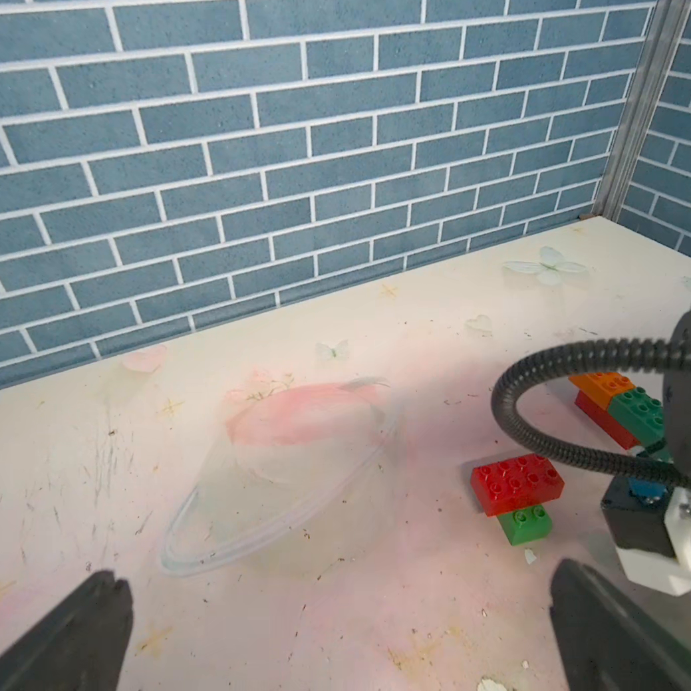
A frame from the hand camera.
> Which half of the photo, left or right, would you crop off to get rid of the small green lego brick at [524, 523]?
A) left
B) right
B
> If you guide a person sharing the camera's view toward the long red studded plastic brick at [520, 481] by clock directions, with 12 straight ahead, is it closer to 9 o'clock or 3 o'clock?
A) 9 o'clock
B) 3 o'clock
B
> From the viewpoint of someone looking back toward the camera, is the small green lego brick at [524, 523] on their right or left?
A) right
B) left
B
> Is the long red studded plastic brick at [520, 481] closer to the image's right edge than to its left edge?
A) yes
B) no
A
